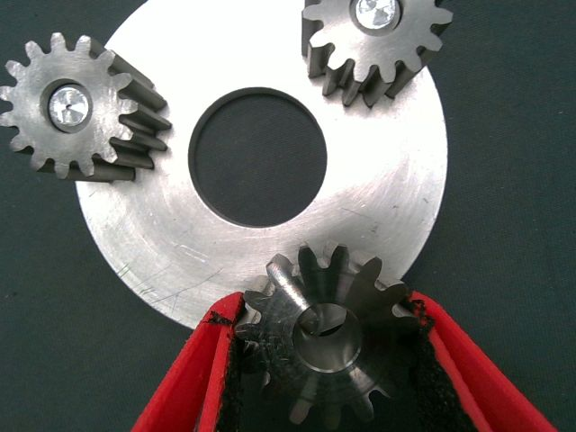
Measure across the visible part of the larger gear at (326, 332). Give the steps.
True size ~ 3.6 cm
Endpoints: (277, 391), (380, 270)
Size in the image = sqrt((380 - 277)**2 + (391 - 270)**2) = 159 px
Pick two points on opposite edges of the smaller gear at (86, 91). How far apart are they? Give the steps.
True size ~ 4.2 cm
Endpoints: (78, 179), (91, 38)
Size in the image = sqrt((91 - 78)**2 + (179 - 38)**2) = 142 px
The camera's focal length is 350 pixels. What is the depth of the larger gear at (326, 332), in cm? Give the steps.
Distance = focal length * true size / size in the image = 350 * 3.6 / 159 = 7.9 cm
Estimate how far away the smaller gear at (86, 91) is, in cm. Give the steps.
Distance = focal length * true size / size in the image = 350 * 4.2 / 142 = 10.4 cm
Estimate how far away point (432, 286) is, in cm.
13.8
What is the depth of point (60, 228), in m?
0.139
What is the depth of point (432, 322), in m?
0.079
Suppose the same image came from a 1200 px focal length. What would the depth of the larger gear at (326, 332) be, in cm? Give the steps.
Distance = focal length * true size / size in the image = 1200 * 3.6 / 159 = 27.2 cm
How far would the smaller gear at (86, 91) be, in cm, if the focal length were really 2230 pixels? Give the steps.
Distance = focal length * true size / size in the image = 2230 * 4.2 / 142 = 66.0 cm
